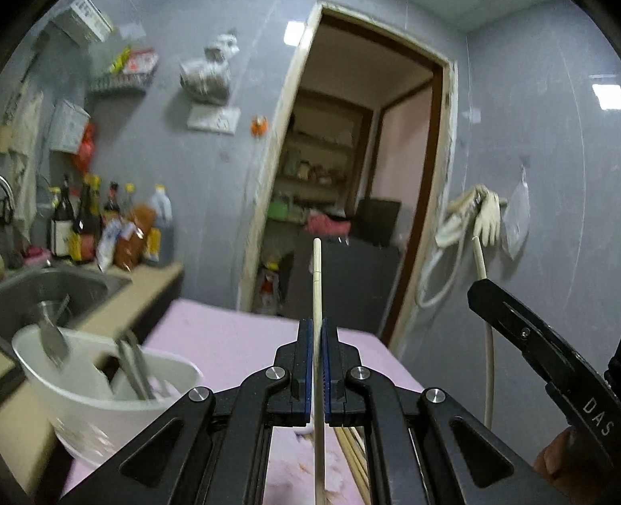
the point at (305, 176) camera distance:
208.5 cm.
distance from camera to the point at (444, 174):
93.5 cm.
the point at (249, 324)-the point at (350, 146) closer to camera:
The point at (249, 324).
the point at (289, 334) camera range:
47.9 cm.
greater camera distance (the point at (422, 75), the point at (149, 297)):
The point at (422, 75).
